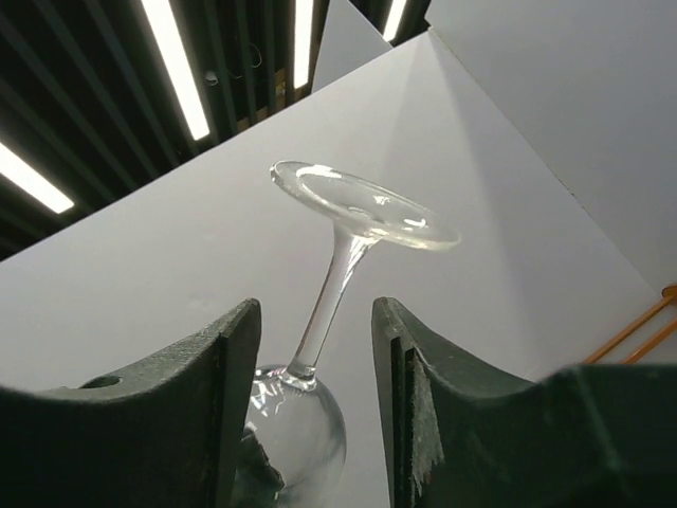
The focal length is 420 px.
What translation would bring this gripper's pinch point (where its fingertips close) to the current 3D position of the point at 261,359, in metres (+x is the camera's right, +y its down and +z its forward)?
(-0.111, 0.139, 0.491)

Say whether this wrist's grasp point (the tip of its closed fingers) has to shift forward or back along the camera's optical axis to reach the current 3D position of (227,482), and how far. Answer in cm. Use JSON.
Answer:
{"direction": "back", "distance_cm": 4.8}

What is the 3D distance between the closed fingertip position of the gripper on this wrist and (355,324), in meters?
0.522

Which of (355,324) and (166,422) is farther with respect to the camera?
(355,324)

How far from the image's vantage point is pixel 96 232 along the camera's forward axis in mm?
671

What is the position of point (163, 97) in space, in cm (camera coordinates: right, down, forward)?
(-93.0, -84.6, 218.3)

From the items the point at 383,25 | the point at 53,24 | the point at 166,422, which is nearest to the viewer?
the point at 166,422

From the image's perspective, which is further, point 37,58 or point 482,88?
point 37,58

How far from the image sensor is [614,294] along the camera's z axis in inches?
28.07

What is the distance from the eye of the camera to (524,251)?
2.362 feet

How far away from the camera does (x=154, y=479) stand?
0.064 m

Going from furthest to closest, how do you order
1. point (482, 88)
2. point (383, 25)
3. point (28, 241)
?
1. point (383, 25)
2. point (28, 241)
3. point (482, 88)

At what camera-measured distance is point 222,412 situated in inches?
3.73

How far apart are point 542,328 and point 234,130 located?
2.464 m

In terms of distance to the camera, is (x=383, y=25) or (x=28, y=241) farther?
(x=383, y=25)

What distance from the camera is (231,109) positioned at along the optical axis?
2.538 m

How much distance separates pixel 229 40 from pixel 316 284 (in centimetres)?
198.3

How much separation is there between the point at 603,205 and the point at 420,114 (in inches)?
14.25

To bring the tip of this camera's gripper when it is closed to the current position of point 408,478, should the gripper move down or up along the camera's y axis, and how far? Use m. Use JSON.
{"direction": "down", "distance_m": 0.030}

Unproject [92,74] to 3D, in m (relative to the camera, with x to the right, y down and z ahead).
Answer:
(-1.048, -0.778, 1.748)

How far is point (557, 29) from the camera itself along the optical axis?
0.625m

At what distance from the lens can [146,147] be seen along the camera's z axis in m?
2.430

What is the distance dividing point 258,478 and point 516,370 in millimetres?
570

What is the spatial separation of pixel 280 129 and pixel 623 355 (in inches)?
27.07

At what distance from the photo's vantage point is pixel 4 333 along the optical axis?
24.21 inches

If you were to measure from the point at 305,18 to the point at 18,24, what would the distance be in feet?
4.311

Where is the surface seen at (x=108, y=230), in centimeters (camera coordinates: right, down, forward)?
(-37.6, -4.5, 67.4)
